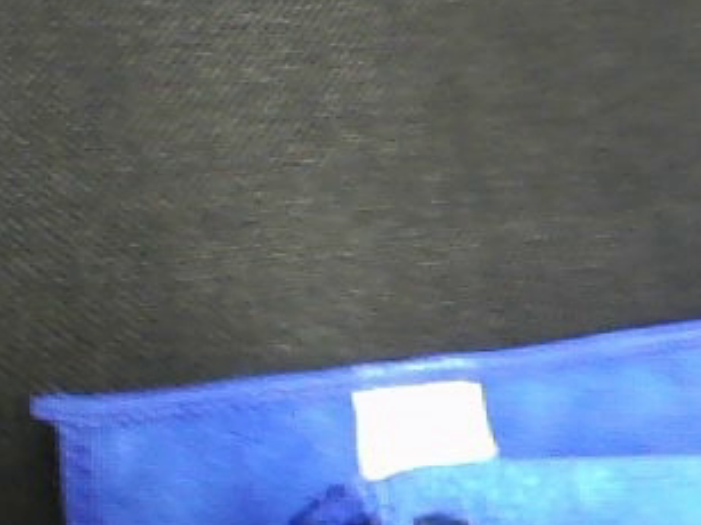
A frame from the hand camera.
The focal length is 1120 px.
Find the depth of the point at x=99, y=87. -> About 24.2 centimetres.
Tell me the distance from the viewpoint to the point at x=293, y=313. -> About 22.9 centimetres.
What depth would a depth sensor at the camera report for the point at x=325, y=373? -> About 22.0 centimetres.
